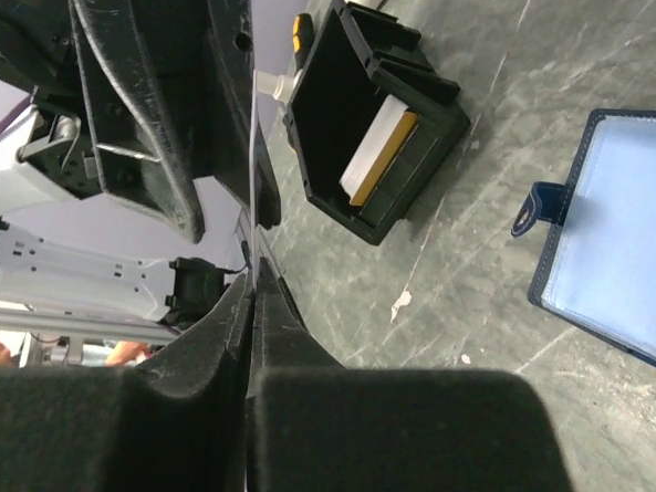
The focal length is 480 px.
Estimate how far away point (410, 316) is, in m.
0.365
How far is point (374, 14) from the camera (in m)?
0.411
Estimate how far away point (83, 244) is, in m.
0.852
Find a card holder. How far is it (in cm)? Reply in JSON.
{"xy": [636, 265], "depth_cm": 20.0}
